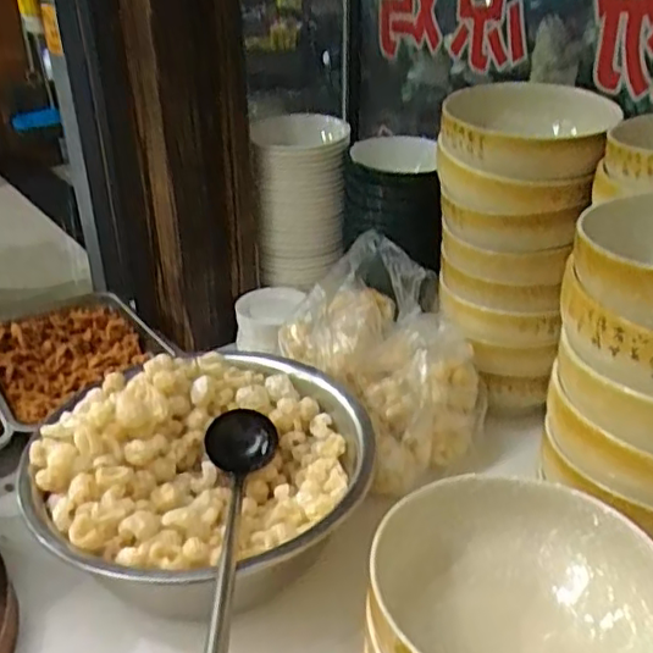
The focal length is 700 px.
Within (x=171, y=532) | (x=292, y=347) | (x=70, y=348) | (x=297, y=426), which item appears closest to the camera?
(x=171, y=532)

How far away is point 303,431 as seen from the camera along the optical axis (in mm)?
822

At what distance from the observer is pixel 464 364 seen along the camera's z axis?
872 millimetres

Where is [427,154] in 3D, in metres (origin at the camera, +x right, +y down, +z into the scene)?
(0.156, -0.264, 1.078)

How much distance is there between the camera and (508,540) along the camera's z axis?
554 mm

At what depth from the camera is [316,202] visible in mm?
1098

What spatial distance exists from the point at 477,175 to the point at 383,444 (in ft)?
1.066

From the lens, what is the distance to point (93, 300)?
46.20 inches

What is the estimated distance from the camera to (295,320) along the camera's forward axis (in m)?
0.930

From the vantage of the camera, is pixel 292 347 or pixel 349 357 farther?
pixel 292 347

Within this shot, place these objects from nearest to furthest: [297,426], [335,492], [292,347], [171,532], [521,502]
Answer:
1. [521,502]
2. [171,532]
3. [335,492]
4. [297,426]
5. [292,347]

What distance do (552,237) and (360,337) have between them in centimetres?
24.7

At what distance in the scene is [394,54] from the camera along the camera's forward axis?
1159 millimetres

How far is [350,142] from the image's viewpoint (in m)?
1.111

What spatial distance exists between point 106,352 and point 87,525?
1.626 feet

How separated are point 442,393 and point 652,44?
0.477 m

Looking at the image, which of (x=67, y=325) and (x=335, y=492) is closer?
(x=335, y=492)

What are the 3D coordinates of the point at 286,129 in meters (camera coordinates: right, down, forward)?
(-0.061, -0.297, 1.061)

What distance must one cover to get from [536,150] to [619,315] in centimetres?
34.0

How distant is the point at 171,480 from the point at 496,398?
43.0cm

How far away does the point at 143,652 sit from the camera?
66.6cm

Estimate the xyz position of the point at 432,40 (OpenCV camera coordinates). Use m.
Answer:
(0.163, -0.438, 1.078)

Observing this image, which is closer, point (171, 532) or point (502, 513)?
point (502, 513)
